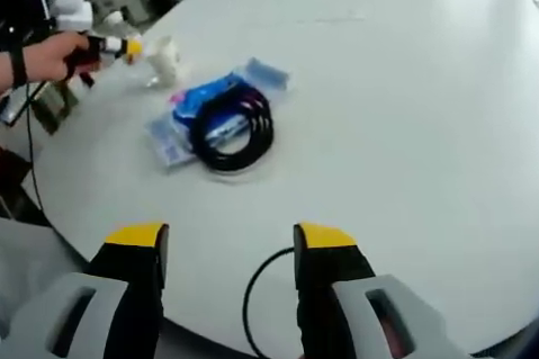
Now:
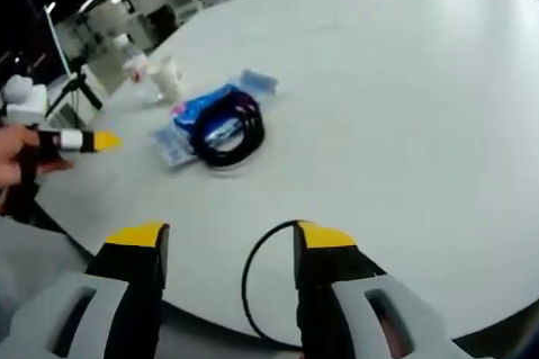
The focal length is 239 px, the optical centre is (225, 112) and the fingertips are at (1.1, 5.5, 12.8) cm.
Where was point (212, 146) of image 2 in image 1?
[213, 146]
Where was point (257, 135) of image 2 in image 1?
[265, 139]
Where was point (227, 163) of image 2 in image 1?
[230, 168]
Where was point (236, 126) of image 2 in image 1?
[242, 124]
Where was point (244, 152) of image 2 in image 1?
[250, 158]
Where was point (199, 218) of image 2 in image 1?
[199, 227]
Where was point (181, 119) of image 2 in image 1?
[180, 112]
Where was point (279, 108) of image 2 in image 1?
[289, 106]
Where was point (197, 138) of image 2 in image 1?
[197, 136]
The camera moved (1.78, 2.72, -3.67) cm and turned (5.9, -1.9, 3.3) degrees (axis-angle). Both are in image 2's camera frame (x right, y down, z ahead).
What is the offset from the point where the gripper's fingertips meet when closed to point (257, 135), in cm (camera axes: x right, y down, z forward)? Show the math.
Same point in image 1: (265, 139)
Lens distortion: small
With the camera's turn undone = (265, 139) rotated by (-5.9, 1.9, -3.3) degrees = (276, 162)
Shift in y = 162 − 135 = 27 px
Pixels from centre = 162 − 112 = 50 px
Depth = (focal length × move down − pixels from centre × move ahead) / shift = (239 × 2.72 − 50 × (-3.67)) / 27 = (650.08 − (-183.5)) / 27 = 833.58 / 27 = 30.9 cm
Right of the camera = (x − centre x) × depth / focal length = (257 − 225) × 30.9 / 239 = 4.1 cm
Down from the camera = (y − centre y) × depth / focal length = (135 − 112) × 30.9 / 239 = 3.0 cm
From the fingertips = (right, down, depth) − fingertips = (4.1, 3.0, 30.9) − (1.1, 5.5, 12.8) = (3.0, -2.5, 18.1) cm
Between the fingers? no
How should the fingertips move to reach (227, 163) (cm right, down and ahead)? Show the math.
Same point in image 1: (230, 168)
Lens distortion: small
With the camera's turn undone = (230, 168) rotated by (-5.9, 1.9, -3.3) degrees = (242, 194)
Shift in y = 194 − 163 = 31 px
Pixels from centre = 194 − 112 = 82 px
Depth = (focal length × move down − pixels from centre × move ahead) / shift = (239 × 2.72 − 82 × (-3.67)) / 31 = (650.08 − (-300.94)) / 31 = 951.02 / 31 = 30.7 cm
Right of the camera ≈ 0.3 cm
Down from the camera ≈ 6.7 cm
From the fingertips = (right, down, depth) − fingertips = (0.3, 6.7, 30.7) − (1.1, 5.5, 12.8) = (-0.8, 1.2, 17.9) cm
Between the fingers? no
